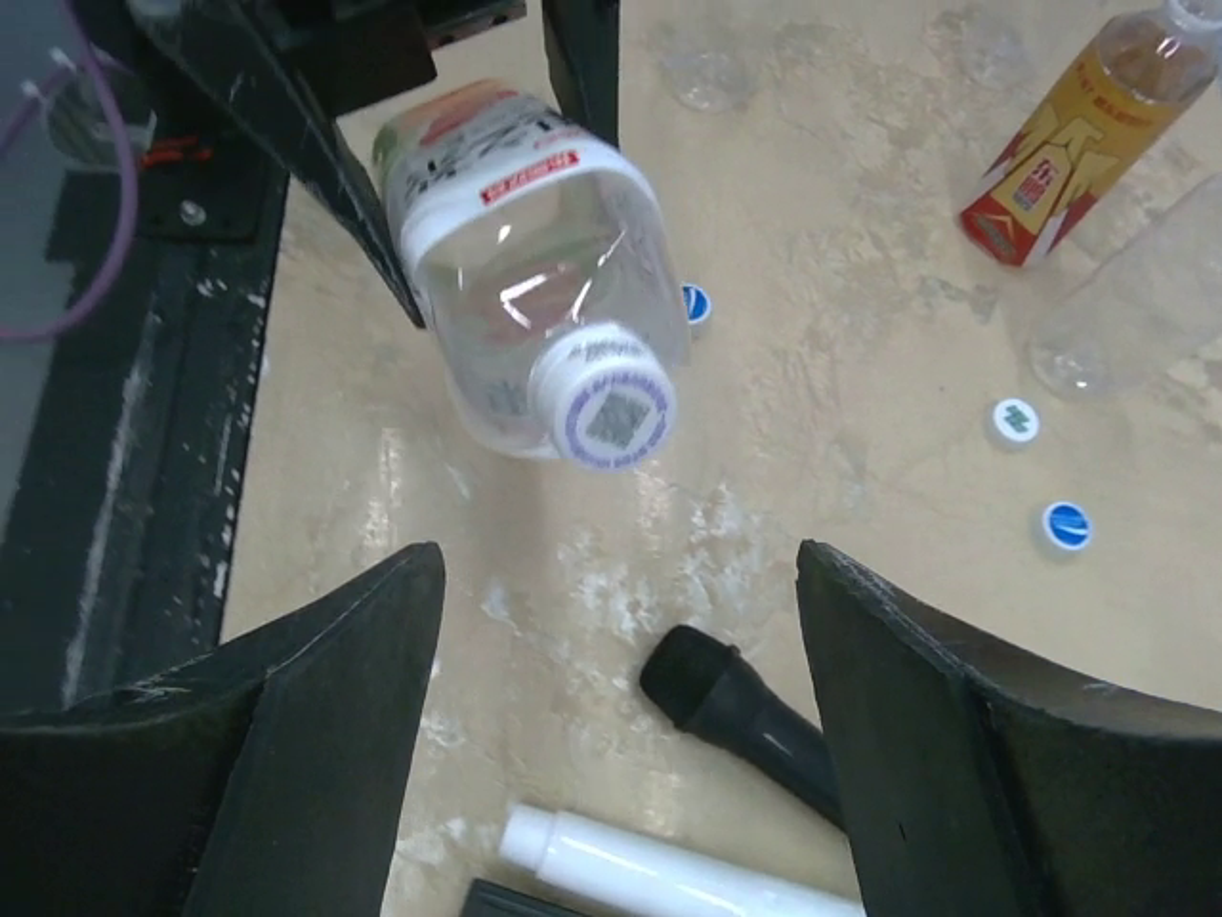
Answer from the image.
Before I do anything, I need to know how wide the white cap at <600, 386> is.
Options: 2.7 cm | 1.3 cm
2.7 cm
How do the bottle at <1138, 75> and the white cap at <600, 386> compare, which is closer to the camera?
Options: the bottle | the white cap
the white cap
